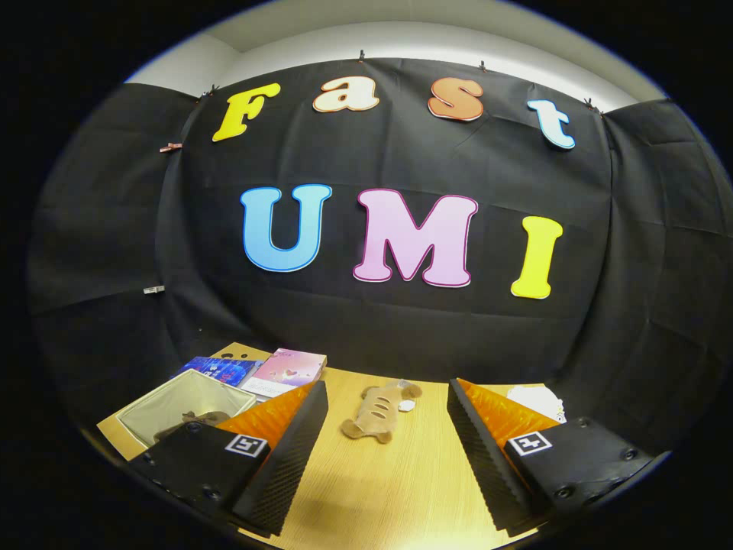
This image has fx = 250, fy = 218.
Prompt: depth from camera for the blue book seen at (221,370)
(in cm) Spell it out.
Response: sixty-one centimetres

Prompt: which of the tan plush toy seen at (377,412) and the pink book seen at (288,370) does the camera see from farther away
Response: the pink book

Prompt: How far does the point at (382,137) lie from the point of view of this shot, in cm? Spell it out.
Response: sixty-nine centimetres

